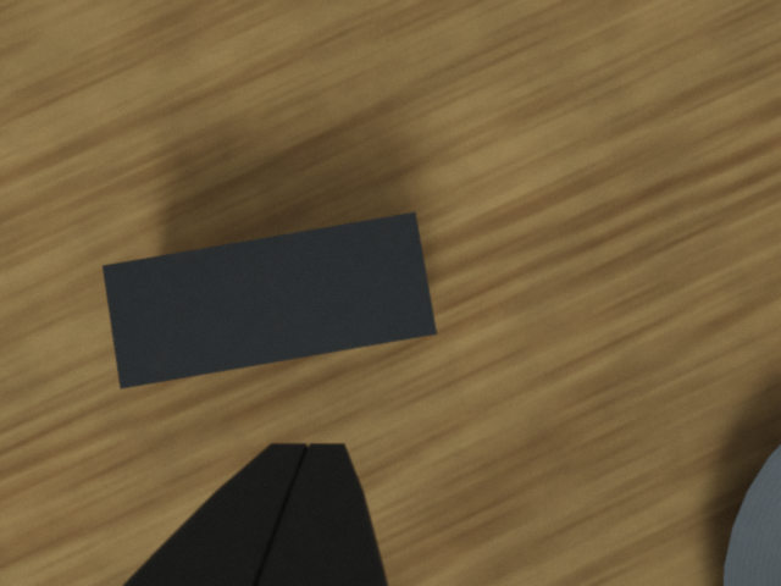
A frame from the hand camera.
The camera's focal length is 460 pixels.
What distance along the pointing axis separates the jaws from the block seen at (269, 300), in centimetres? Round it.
Approx. 8 cm.

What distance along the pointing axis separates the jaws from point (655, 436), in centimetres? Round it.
Approx. 9 cm.

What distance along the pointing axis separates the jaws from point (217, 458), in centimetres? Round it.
Approx. 8 cm.

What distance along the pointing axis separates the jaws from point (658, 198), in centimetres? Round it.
Approx. 13 cm.

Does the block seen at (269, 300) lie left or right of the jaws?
left

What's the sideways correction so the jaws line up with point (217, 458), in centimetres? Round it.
Maybe 6 cm left.

